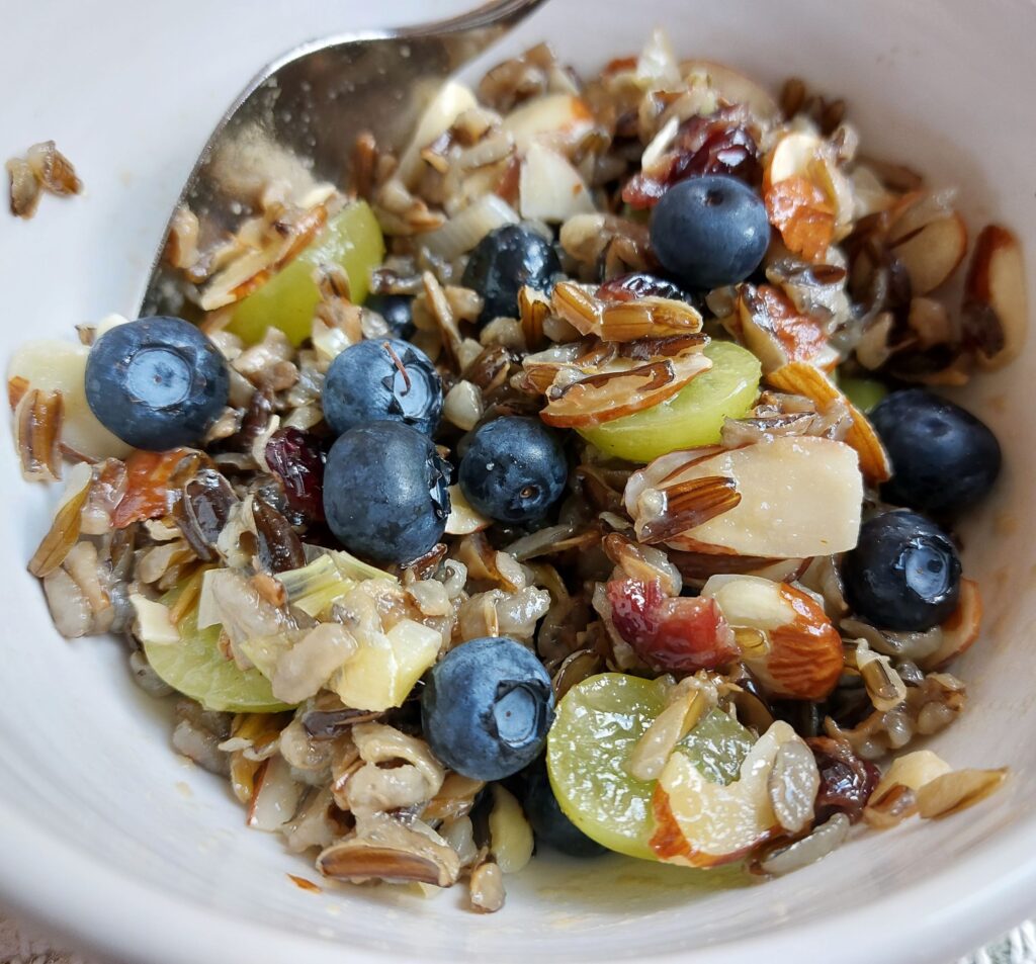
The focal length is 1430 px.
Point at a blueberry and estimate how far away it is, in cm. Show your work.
Location: (157, 382)
Endpoints: (86, 367), (226, 398)
Size in the image = √((226 - 86)² + (398 - 367)²) = 143 px
Real size ≈ 1.4 cm
Distance = focal length · real size / size in the image = 1430 · 1.4 / 143 = 14.0 cm
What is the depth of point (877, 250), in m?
0.170
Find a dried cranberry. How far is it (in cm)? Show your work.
Location: (700, 157)
Endpoints: (622, 194), (751, 133)
Size in the image = √((751 - 622)² + (194 - 133)²) = 143 px
Real size ≈ 1.7 cm
Distance = focal length · real size / size in the image = 1430 · 1.7 / 143 = 17.0 cm
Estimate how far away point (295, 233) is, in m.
0.161
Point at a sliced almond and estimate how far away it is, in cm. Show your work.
Location: (620, 389)
Endpoints: (542, 417), (709, 362)
Size in the image = √((709 - 542)² + (417 - 362)²) = 176 px
Real size ≈ 1.8 cm
Distance = focal length · real size / size in the image = 1430 · 1.8 / 176 = 14.6 cm
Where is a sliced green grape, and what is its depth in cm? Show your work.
Location: (609, 750)
Endpoints: (551, 779), (740, 725)
Size in the image = √((740 - 551)² + (779 - 725)²) = 197 px
Real size ≈ 1.9 cm
Distance = focal length · real size / size in the image = 1430 · 1.9 / 197 = 13.8 cm
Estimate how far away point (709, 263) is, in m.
0.154
